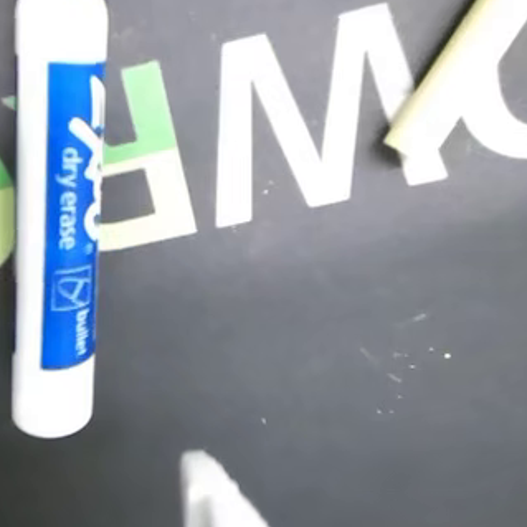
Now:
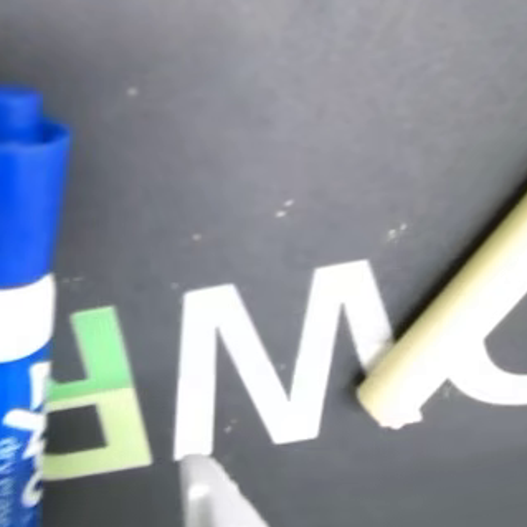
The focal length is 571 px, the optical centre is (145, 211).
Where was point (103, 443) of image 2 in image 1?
[151, 210]
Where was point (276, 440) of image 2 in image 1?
[311, 203]
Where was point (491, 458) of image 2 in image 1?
[516, 224]
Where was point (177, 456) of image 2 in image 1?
[219, 225]
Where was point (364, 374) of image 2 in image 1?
[388, 126]
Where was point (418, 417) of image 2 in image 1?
[442, 175]
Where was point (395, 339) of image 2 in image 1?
[415, 88]
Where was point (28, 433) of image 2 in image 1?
[89, 152]
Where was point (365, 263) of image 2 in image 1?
[385, 6]
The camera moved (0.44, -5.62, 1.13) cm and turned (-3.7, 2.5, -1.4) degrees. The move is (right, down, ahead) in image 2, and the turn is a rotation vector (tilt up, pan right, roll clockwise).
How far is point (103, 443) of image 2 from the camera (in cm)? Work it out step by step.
In image 1: (151, 210)
Lens distortion: small
Corrected for the turn = (151, 210) rotated by (3.7, -2.5, 1.4) degrees = (127, 173)
Parallax in y = 173 - 443 = -270 px
Pixels from centre = 173 - 211 = -38 px
Depth = (focal length × move down - pixels from centre × move ahead) / parallax = (571 × (-5.62) - (-38) × 1.13) / (-270) = (-3209.02 - (-42.94)) / (-270) = -3166.08 / (-270) = 11.7 cm
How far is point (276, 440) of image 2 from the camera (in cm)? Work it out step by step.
In image 1: (311, 203)
Lens distortion: small
Corrected for the turn = (311, 203) rotated by (3.7, -2.5, 1.4) degrees = (285, 170)
Parallax in y = 170 - 440 = -270 px
Pixels from centre = 170 - 211 = -41 px
Depth = (focal length × move down - pixels from centre × move ahead) / parallax = (571 × (-5.62) - (-41) × 1.13) / (-270) = (-3209.02 - (-46.33)) / (-270) = -3162.69 / (-270) = 11.7 cm
